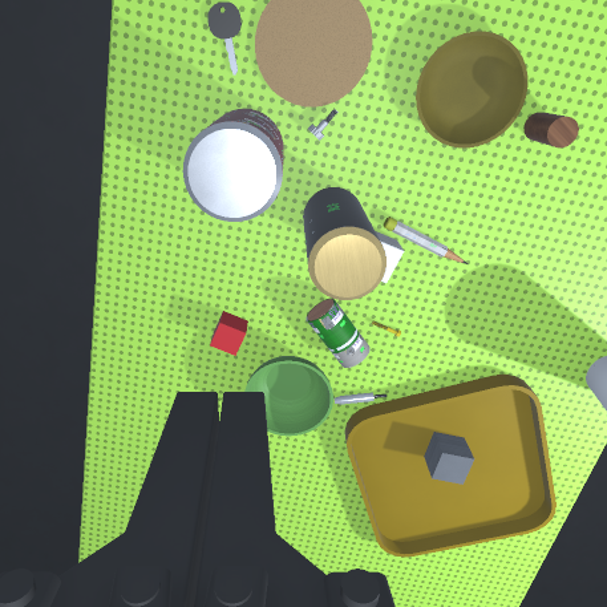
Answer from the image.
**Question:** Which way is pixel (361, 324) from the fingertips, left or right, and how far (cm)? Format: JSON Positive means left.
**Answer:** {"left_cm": -10.0}

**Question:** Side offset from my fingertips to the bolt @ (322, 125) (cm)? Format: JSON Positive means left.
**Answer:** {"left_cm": -5.2}

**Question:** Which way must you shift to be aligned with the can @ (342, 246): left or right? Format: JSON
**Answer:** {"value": "right"}

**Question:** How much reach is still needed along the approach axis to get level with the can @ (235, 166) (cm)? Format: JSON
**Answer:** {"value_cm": 26.0}

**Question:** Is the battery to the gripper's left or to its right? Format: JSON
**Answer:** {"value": "right"}

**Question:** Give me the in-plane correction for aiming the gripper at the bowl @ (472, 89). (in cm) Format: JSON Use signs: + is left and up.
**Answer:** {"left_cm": -17.4, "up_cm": 3.9}

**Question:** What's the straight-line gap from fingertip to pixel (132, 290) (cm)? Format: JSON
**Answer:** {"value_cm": 42.7}

